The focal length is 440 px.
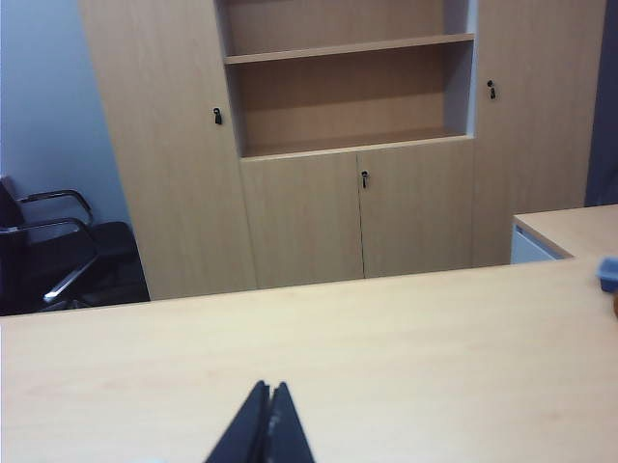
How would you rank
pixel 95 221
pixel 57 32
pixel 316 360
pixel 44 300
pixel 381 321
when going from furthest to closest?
pixel 95 221 → pixel 57 32 → pixel 44 300 → pixel 381 321 → pixel 316 360

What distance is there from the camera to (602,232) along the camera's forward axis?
1222 mm

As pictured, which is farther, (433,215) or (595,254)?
(433,215)

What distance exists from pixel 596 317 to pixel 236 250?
5.224 ft

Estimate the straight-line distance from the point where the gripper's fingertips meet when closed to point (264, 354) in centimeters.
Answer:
53.4

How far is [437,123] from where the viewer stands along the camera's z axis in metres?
2.31

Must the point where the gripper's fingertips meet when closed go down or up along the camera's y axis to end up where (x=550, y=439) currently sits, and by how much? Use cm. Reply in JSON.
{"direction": "down", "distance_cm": 17.1}

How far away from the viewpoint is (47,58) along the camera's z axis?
7.078ft

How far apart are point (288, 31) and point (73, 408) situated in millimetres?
1960

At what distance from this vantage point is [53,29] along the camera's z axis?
6.943ft

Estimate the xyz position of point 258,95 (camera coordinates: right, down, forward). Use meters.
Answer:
(-0.281, -0.678, 2.204)

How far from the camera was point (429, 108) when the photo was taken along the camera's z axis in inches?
89.77

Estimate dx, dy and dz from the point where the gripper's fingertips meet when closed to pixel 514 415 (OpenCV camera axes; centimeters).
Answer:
(22.2, 16.0, 37.4)

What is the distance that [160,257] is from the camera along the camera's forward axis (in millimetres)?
2013

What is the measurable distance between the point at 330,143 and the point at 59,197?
145.0cm

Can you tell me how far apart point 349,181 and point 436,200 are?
41.0cm

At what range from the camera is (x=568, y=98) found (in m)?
1.85

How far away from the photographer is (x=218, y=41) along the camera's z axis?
1.71 meters

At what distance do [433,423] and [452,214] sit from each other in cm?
164.4

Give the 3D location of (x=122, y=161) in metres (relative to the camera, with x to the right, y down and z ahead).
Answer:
(-0.808, -0.288, 1.852)

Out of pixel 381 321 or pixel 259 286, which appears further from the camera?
pixel 259 286

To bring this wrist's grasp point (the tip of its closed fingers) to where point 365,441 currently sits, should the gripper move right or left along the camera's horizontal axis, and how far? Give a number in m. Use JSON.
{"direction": "right", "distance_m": 0.061}

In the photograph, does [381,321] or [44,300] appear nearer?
[381,321]

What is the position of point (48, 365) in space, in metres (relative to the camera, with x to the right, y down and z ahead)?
(-0.381, 0.194, 0.632)

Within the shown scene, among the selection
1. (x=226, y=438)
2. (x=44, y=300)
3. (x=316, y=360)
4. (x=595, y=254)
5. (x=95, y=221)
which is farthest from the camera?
(x=95, y=221)

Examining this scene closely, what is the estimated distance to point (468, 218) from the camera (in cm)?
201.8

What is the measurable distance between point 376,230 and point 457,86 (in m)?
0.76
